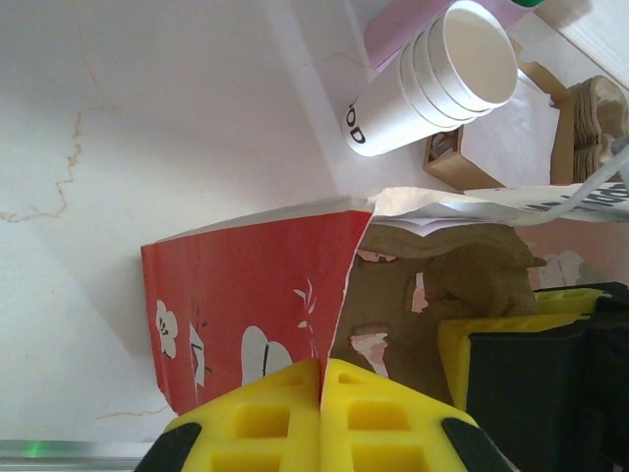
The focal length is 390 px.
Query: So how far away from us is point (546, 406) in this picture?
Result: 12.4 centimetres
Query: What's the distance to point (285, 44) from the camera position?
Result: 40.1 centimetres
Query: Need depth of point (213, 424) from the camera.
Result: 6.3 centimetres
